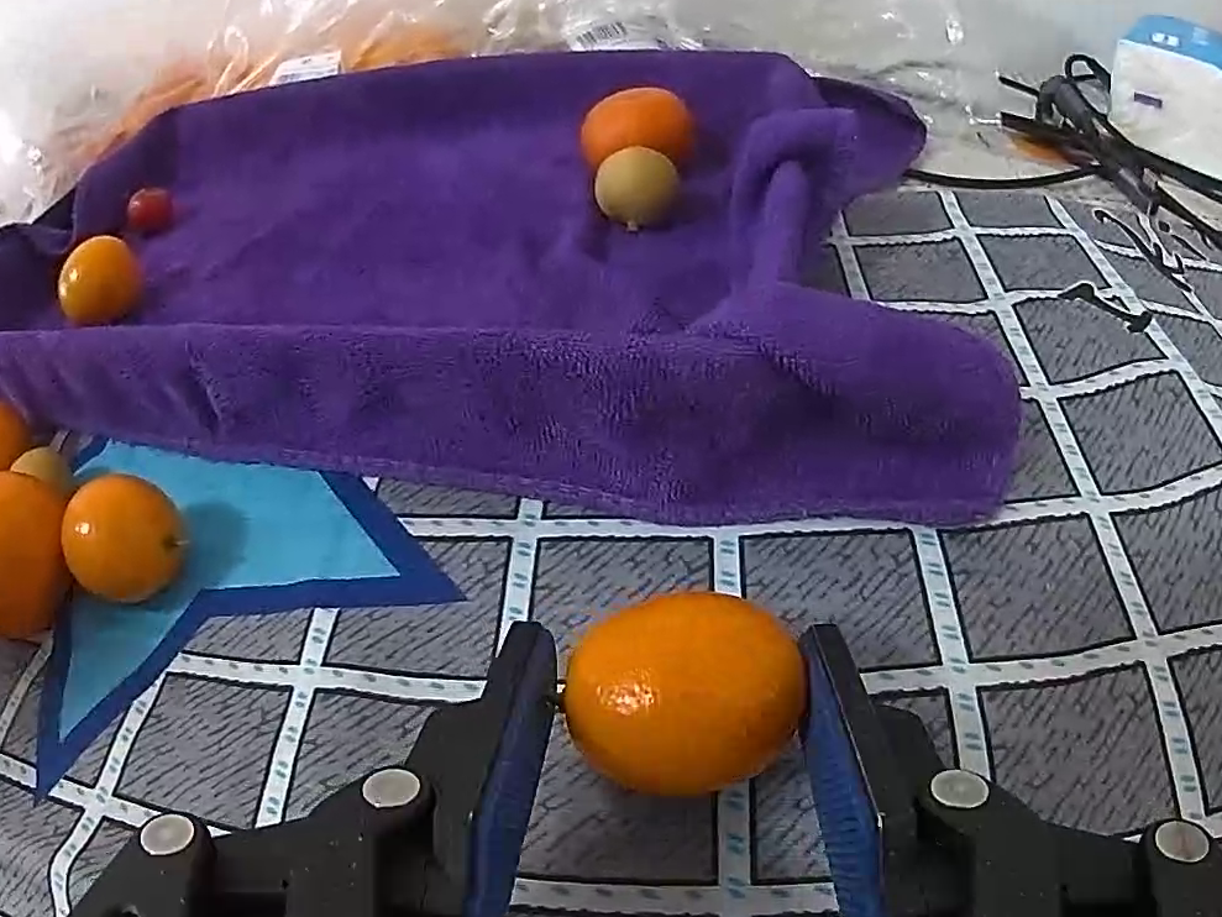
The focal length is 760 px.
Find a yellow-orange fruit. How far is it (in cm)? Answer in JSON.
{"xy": [99, 278], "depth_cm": 20.9}
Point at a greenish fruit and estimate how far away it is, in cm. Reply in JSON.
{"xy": [636, 185], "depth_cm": 22.8}
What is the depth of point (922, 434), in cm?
15.0
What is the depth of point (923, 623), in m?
0.139
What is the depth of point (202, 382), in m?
0.164
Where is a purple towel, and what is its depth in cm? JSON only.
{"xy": [439, 303], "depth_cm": 21.3}
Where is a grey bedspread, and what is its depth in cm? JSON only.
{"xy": [1094, 476], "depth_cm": 16.0}
